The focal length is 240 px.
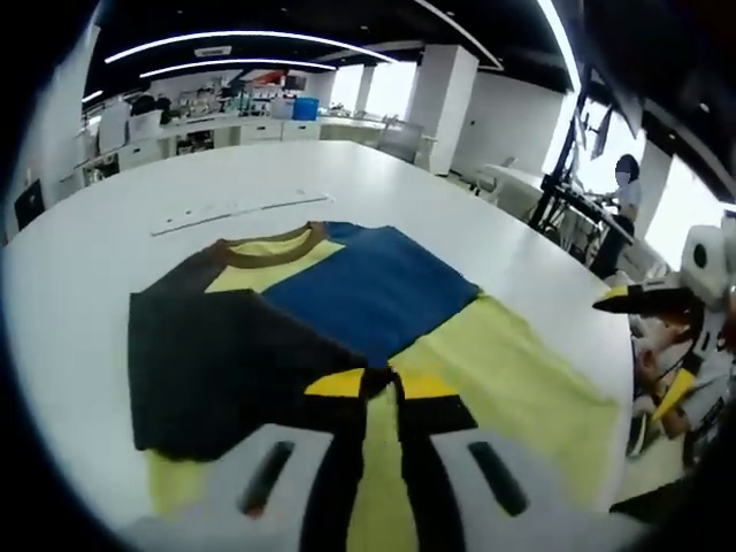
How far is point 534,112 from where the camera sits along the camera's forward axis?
317.0 cm

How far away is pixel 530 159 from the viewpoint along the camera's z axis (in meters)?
3.577

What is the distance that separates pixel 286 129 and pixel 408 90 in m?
3.947

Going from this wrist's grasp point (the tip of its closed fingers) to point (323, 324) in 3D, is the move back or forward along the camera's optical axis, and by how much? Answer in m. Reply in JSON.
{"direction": "forward", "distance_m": 0.059}

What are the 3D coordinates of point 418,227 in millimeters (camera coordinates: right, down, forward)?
(61, -67, 372)

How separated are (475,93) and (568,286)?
5.449 meters

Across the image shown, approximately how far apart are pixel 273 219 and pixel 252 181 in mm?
182

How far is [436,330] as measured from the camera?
0.671 feet

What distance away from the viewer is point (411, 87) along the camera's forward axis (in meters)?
4.250

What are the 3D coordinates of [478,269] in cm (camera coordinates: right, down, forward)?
(13.5, -0.1, 30.8)

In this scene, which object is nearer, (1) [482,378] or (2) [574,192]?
(1) [482,378]

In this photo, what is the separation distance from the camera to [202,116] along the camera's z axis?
121.42 inches

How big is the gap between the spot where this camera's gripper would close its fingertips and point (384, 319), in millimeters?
78

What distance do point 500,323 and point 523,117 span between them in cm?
509.2

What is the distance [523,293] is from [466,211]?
0.883ft

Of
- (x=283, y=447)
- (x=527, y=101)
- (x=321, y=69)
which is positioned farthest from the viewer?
(x=321, y=69)

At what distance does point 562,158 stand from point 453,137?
4.029 metres

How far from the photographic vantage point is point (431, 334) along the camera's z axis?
0.200 meters

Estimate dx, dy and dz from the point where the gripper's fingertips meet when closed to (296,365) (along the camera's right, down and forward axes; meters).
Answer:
(-0.053, 0.014, 0.024)

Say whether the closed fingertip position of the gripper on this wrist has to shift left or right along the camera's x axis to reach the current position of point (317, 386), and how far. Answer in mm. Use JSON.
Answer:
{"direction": "left", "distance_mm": 23}

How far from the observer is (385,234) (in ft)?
1.048

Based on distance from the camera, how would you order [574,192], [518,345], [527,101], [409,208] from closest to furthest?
[518,345]
[409,208]
[574,192]
[527,101]

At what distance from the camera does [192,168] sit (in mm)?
447

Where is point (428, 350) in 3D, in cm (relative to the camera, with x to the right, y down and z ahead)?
(4.0, 6.4, 18.6)

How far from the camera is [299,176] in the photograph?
469 mm

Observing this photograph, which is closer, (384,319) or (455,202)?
(384,319)

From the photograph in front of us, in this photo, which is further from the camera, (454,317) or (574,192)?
(574,192)
